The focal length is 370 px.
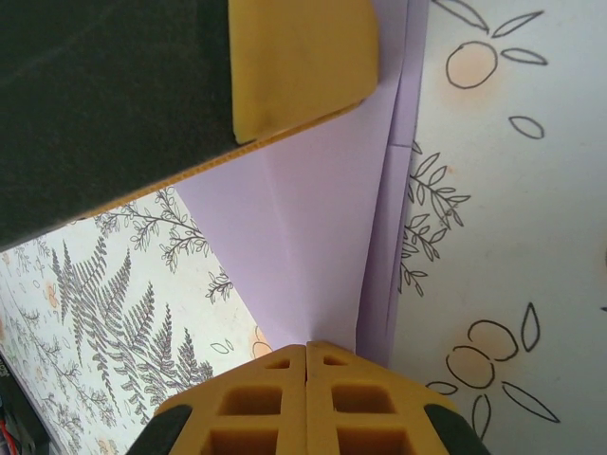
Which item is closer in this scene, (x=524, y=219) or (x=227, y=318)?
(x=524, y=219)

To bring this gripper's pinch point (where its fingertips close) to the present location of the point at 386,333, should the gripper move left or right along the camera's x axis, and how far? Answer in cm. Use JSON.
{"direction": "right", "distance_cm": 1.9}

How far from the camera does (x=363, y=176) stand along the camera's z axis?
0.265 feet

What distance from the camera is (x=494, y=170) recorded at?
67 millimetres

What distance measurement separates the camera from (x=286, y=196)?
0.095m

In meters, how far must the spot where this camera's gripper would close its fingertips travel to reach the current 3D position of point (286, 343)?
0.014

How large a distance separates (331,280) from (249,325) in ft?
0.128

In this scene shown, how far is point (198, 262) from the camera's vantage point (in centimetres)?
12.7

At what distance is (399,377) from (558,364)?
2.8 cm

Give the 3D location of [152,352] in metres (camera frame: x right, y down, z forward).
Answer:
(-0.066, 0.054, 0.161)

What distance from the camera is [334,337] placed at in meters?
0.095

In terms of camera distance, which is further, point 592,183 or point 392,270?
point 392,270

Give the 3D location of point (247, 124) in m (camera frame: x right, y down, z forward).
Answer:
(-0.007, -0.012, 0.045)

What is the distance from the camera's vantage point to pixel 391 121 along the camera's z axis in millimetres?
76

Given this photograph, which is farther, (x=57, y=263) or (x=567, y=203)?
(x=57, y=263)

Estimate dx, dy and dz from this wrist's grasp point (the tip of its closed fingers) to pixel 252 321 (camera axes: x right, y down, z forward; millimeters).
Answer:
(-17, -5, 22)

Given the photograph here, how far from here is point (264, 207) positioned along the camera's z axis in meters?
0.101

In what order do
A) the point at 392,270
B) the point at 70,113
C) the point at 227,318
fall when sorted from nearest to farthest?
the point at 70,113 < the point at 392,270 < the point at 227,318

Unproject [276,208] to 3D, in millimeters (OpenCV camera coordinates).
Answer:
(-7, -5, 98)

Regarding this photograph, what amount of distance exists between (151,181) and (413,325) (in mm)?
64

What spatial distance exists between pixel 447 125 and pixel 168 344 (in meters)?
0.133

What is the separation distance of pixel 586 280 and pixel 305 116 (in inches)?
2.12

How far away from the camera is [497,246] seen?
6.9cm

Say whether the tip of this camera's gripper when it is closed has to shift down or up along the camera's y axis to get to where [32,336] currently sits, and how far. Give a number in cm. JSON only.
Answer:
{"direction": "down", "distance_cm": 4.5}

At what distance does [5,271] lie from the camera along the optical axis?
0.279m

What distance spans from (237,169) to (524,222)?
2.79 inches

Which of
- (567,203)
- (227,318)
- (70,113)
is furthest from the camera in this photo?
(227,318)
